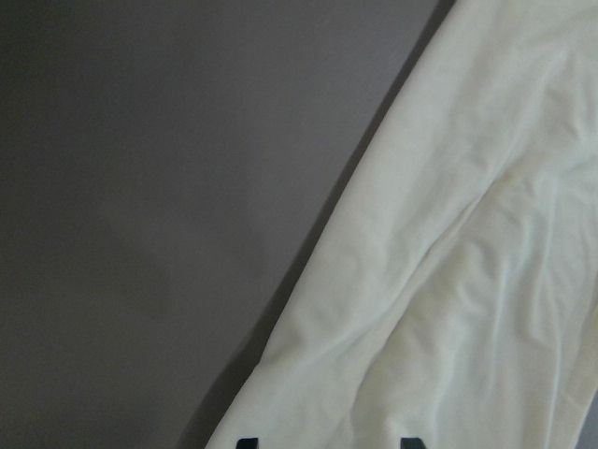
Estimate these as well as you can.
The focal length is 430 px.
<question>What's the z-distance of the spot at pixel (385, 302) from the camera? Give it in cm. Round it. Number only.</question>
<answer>26</answer>
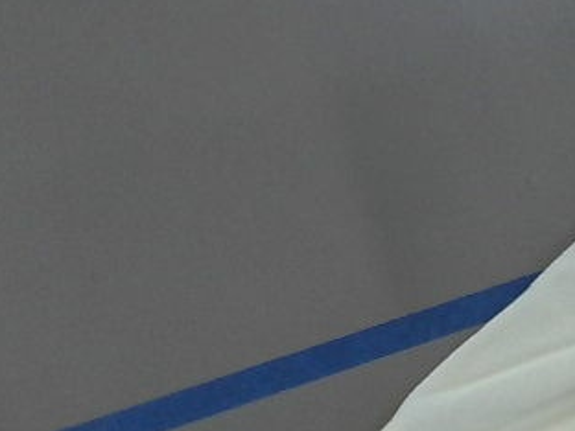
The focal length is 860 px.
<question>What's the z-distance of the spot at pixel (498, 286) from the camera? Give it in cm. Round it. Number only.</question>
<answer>27</answer>
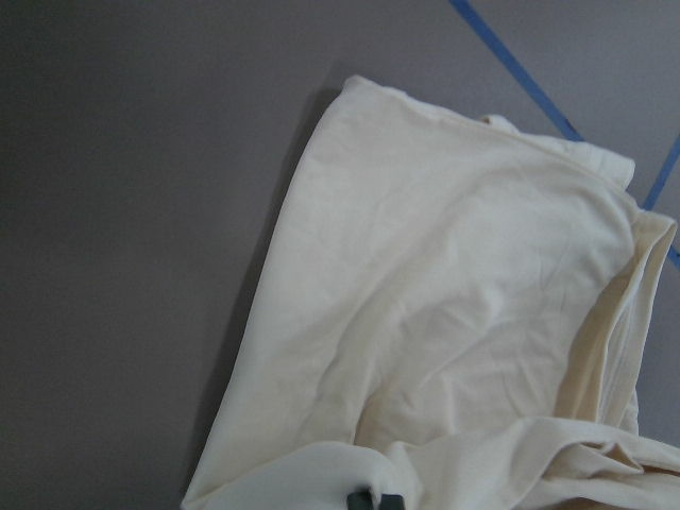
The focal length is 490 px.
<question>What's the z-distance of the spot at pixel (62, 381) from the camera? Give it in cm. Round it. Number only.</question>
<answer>23</answer>
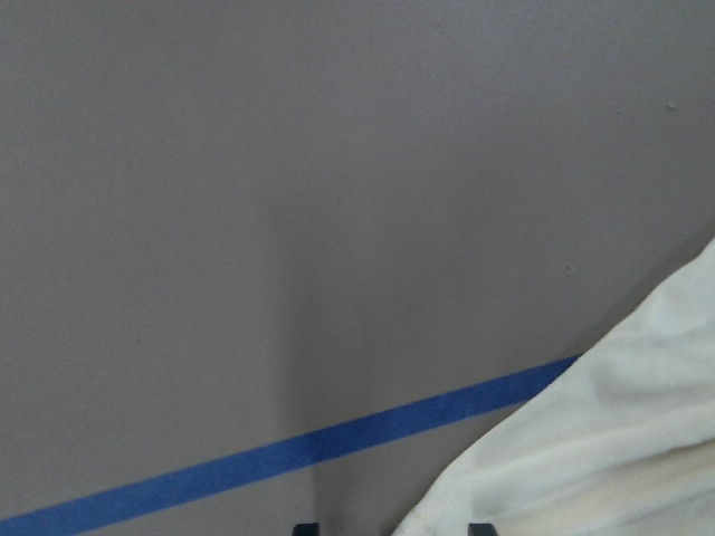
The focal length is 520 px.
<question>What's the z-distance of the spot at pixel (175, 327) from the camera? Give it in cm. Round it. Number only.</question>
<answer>16</answer>
